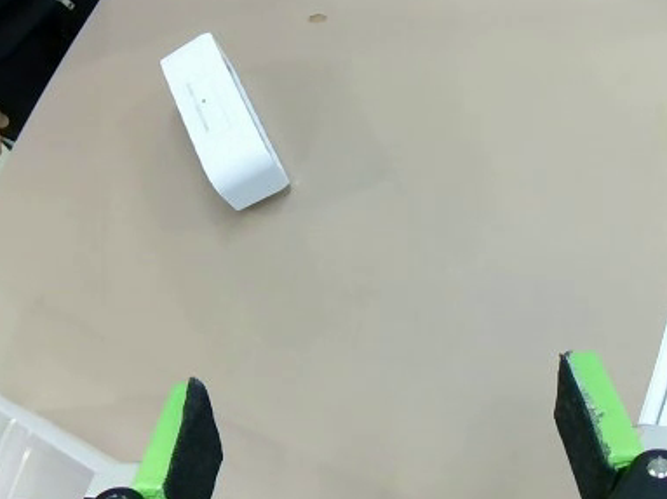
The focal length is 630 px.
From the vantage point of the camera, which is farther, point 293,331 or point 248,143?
point 293,331

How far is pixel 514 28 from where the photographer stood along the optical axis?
51.2cm

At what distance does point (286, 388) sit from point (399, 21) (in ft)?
1.072

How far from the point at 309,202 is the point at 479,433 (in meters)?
0.220

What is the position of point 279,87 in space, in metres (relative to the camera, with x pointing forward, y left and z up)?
(0.531, 0.047, 0.139)

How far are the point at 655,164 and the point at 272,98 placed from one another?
1.071ft

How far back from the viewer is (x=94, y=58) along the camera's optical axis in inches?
22.64

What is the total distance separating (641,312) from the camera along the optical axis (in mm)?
433

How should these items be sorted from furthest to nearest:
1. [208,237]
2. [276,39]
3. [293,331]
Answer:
[276,39], [208,237], [293,331]

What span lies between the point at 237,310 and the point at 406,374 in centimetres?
13.8

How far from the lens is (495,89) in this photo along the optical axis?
1.638 ft

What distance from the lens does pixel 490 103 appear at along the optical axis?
0.496 meters

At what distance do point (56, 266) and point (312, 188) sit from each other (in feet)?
0.775

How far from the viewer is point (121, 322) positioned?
1.623ft

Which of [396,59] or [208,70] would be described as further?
[396,59]

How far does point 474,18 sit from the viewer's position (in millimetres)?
520

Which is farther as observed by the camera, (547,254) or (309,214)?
(309,214)

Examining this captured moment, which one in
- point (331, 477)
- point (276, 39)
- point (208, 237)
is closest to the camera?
point (331, 477)

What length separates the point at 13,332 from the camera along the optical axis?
508mm

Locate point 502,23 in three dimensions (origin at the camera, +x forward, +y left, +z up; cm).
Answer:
(51.6, -14.8, 19.8)

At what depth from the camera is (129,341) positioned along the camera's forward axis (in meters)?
0.490

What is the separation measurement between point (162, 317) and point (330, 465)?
175mm

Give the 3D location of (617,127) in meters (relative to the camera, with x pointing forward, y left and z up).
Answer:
(0.474, -0.232, 0.097)
